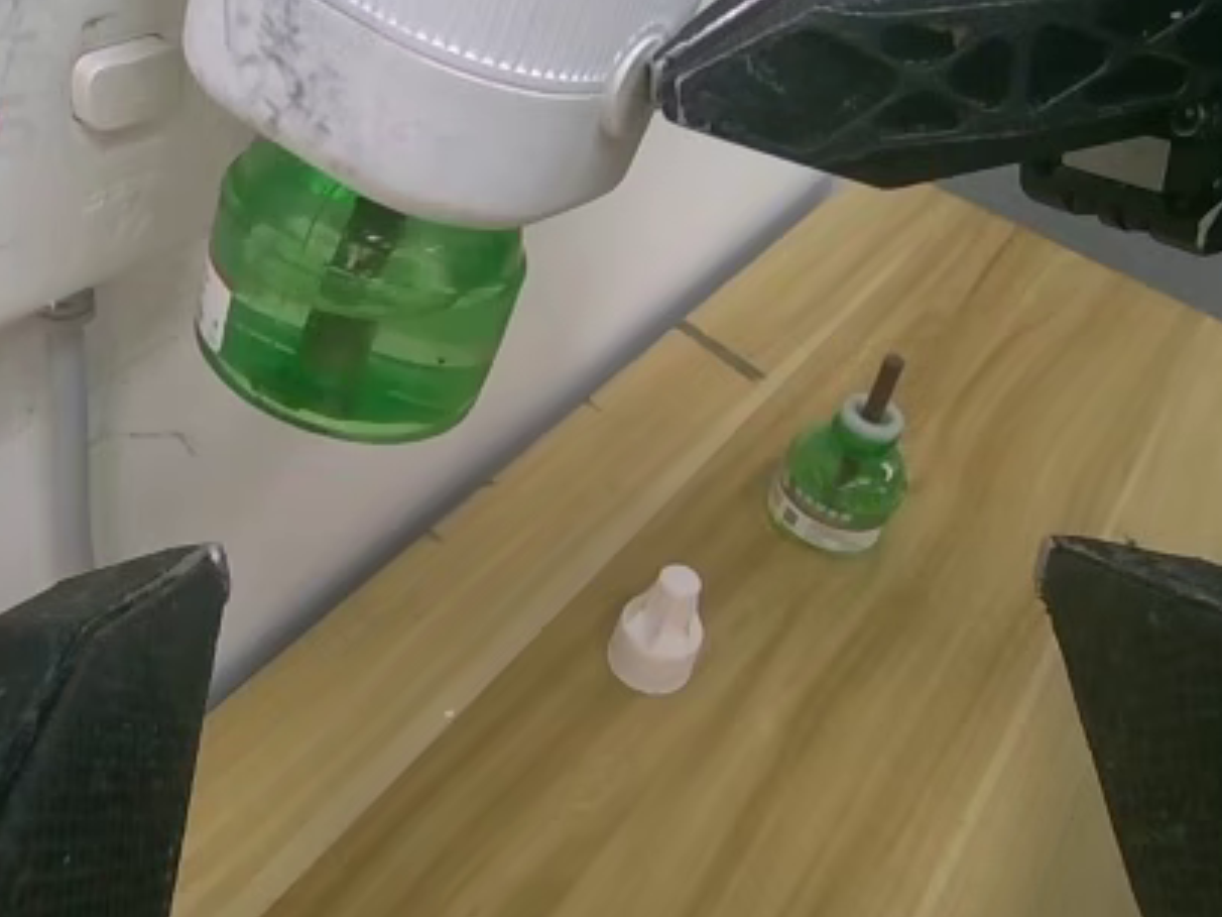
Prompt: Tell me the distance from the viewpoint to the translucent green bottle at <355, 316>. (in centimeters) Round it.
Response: About 14 cm.

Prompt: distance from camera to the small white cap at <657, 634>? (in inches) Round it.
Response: Somewhere near 14 in.

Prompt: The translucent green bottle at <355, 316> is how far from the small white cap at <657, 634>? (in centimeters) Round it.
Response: roughly 22 cm

